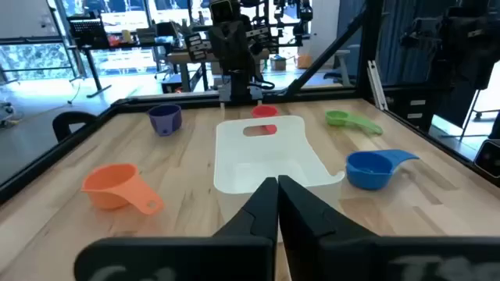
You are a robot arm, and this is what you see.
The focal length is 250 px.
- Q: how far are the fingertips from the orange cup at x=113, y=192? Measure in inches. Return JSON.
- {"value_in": 11.0}
